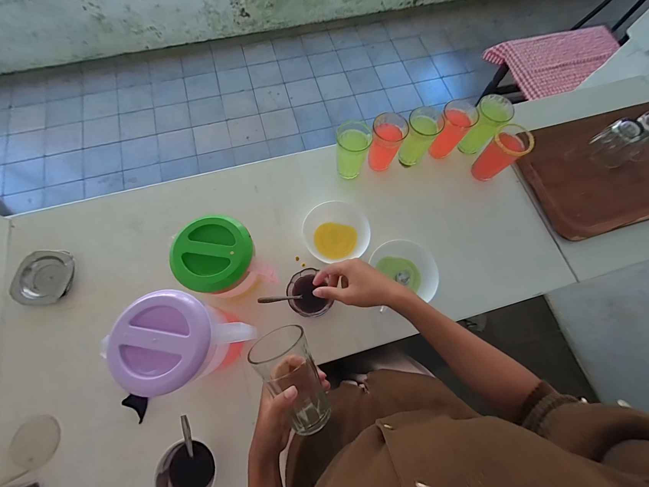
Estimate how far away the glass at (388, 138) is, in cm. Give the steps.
Endpoints: (391, 112), (383, 171)
Real span ≈ 14.1 cm
Apparent span = sqrt((391 - 383)^2 + (171 - 112)^2) = 60 px
Focal length ≈ 270 px
Depth = focal length * real span / apparent span = 270 * 14.1 / 60 = 63.5 cm
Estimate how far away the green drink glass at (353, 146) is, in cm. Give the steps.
Endpoints: (353, 120), (353, 178)
Real span ≈ 13.7 cm
Apparent span = 178 - 120 = 58 px
Depth = focal length * real span / apparent span = 270 * 13.7 / 58 = 63.8 cm
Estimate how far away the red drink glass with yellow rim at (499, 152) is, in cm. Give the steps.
Endpoints: (476, 179), (526, 129)
Real span ≈ 17.1 cm
Apparent span = sqrt((526 - 476)^2 + (179 - 129)^2) = 71 px
Depth = focal length * real span / apparent span = 270 * 17.1 / 71 = 65.0 cm
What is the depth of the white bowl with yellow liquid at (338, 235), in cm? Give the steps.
Endpoints: (302, 231), (370, 231)
Real span ≈ 15.6 cm
Apparent span = 370 - 302 = 68 px
Depth = focal length * real span / apparent span = 270 * 15.6 / 68 = 61.9 cm
